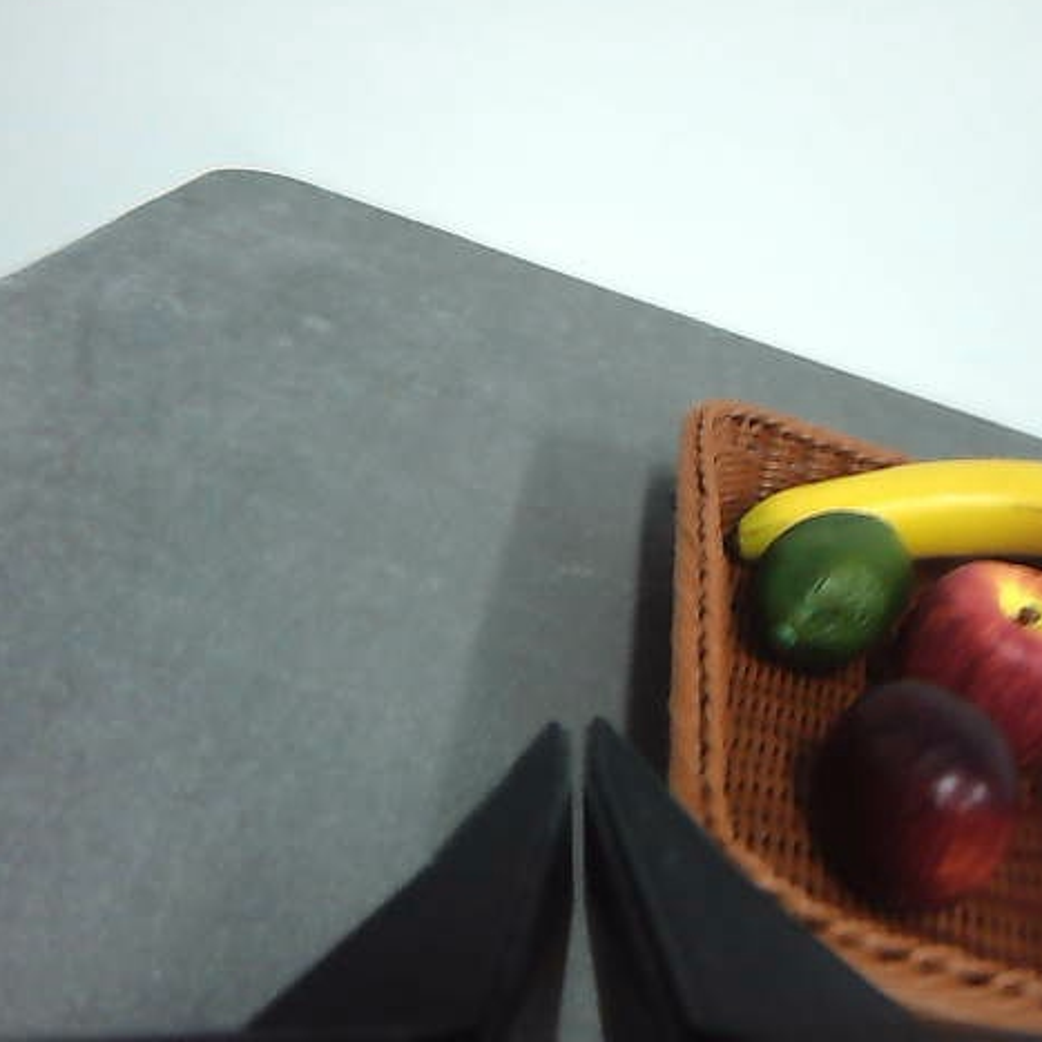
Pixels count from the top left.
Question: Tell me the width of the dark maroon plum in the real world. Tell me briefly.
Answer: 6.9cm, roughly.

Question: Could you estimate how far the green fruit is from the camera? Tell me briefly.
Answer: Roughly 38.1cm from the viewpoint.

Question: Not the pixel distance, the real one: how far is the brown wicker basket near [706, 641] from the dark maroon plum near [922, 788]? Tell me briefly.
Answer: It's about 7.5cm.

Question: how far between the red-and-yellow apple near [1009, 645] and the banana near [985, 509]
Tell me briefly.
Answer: Approximately 10.2cm.

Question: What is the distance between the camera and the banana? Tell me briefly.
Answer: The depth is 44.0cm.

